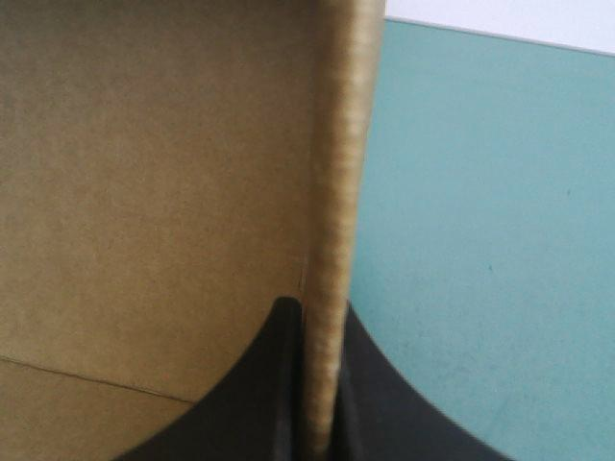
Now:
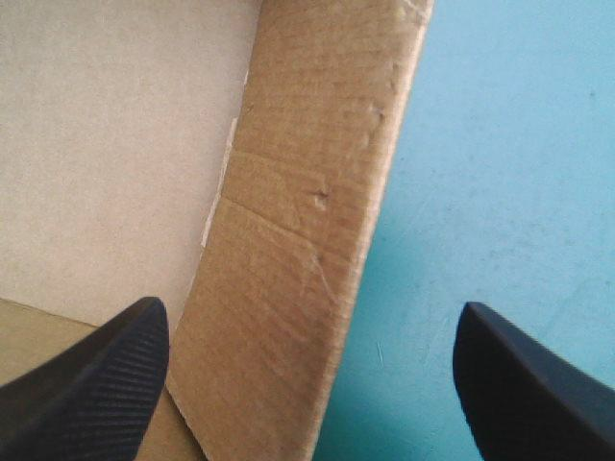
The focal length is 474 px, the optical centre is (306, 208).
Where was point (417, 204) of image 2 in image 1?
[384, 340]
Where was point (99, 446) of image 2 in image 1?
on the gripper
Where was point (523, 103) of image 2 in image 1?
[446, 271]
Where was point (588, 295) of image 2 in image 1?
[513, 407]
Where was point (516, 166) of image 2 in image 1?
[448, 312]
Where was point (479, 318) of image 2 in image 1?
on the gripper
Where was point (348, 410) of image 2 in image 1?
out of view
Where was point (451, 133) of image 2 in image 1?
[402, 291]
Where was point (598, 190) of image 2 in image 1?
[505, 328]
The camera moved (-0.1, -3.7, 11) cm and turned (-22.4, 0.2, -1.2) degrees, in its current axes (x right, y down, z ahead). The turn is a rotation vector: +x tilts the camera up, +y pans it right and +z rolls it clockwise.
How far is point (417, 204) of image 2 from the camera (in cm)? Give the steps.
Match in image 1: (384, 340)
Lens distortion: small
Corrected for the turn = (384, 340) rotated by (22.4, -0.2, 1.2) degrees = (379, 153)
Parallax in y = 153 - 204 = -51 px
Pixels from centre = 153 - 208 = -55 px
Depth = (focal length * move down - pixels from centre * move ahead) / parallax = (474 * (-3.7) - (-55) * 11) / (-51) = (-1753.8 - (-605)) / (-51) = -1148.8 / (-51) = 22.5 cm
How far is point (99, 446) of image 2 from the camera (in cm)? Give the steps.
Match in image 1: it moves with the camera, so can't triangulate
Depth ~ 8.7 cm
